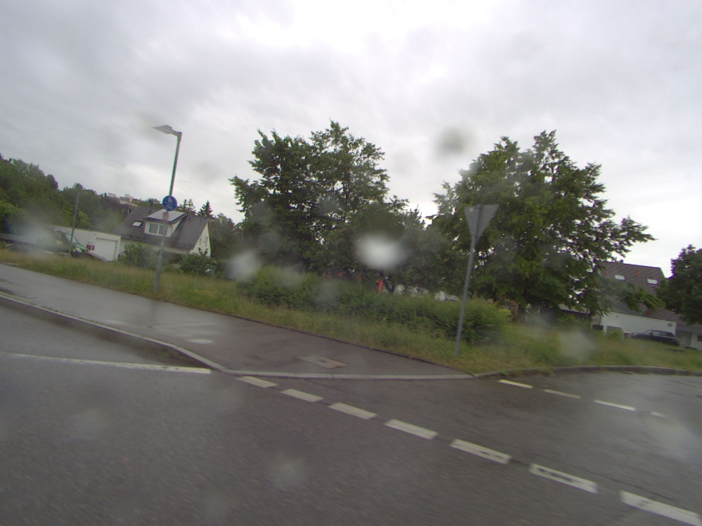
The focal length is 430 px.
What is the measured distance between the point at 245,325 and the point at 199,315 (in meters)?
1.13

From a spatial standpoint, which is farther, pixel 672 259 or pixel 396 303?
pixel 672 259

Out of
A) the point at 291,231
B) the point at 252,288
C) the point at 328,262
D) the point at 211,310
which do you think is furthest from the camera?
the point at 291,231

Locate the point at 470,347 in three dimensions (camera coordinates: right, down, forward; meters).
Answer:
(2.39, 1.64, 8.70)

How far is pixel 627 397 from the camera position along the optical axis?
7052 millimetres

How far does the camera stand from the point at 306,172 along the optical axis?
2112cm

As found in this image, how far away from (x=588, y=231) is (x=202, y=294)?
16500 millimetres

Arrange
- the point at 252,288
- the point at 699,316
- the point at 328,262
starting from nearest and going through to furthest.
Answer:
the point at 328,262 < the point at 252,288 < the point at 699,316

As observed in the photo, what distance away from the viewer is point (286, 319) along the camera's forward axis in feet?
32.1

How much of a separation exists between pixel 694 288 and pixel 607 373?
27631 millimetres

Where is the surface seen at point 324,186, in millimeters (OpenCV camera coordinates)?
(-1407, -3898, 22926)

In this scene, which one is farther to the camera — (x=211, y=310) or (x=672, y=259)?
(x=672, y=259)

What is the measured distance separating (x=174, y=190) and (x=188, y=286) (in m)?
2.58

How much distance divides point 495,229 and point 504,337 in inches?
383

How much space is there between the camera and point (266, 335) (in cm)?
786

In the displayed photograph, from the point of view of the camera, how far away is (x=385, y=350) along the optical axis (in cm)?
825

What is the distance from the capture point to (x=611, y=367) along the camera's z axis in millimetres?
10213

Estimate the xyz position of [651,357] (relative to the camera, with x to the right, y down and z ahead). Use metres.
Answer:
(8.60, 2.61, 12.49)

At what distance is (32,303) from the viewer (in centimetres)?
785

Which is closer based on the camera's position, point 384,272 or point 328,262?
point 328,262

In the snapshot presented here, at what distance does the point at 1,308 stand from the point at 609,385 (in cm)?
1099

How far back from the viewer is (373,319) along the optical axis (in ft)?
33.4

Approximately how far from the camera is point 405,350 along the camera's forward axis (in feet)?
27.2
